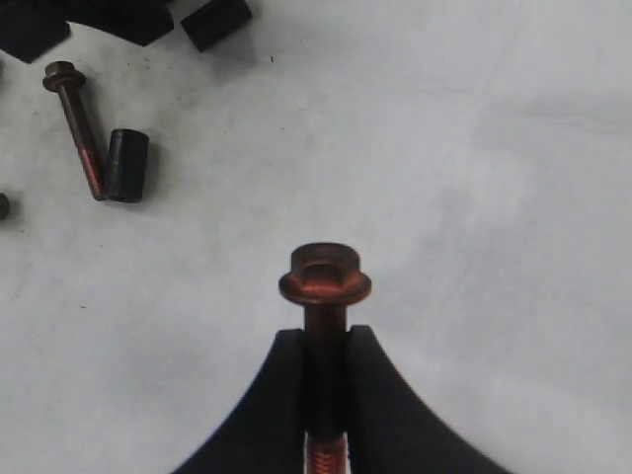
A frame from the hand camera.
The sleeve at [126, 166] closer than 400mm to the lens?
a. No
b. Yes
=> b
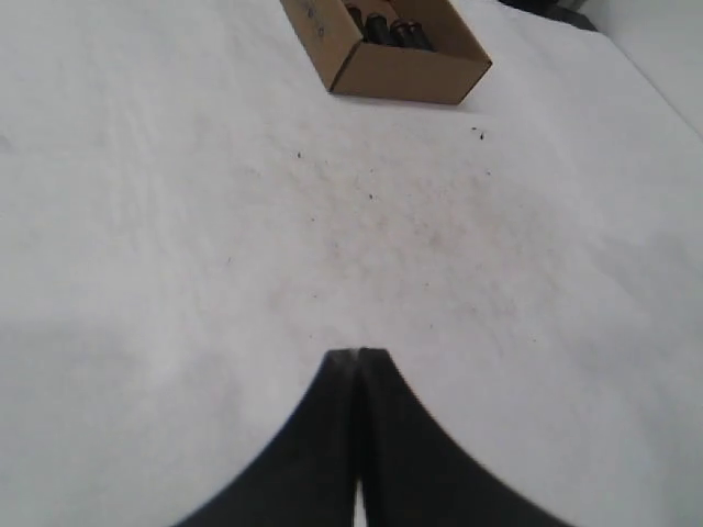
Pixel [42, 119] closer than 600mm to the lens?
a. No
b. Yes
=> b
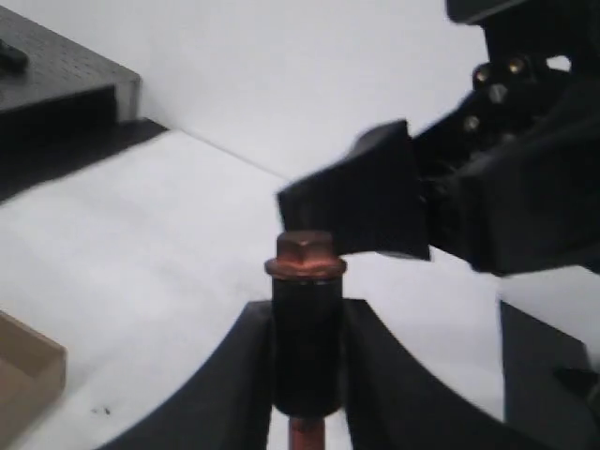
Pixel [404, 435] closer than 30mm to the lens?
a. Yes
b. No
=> b
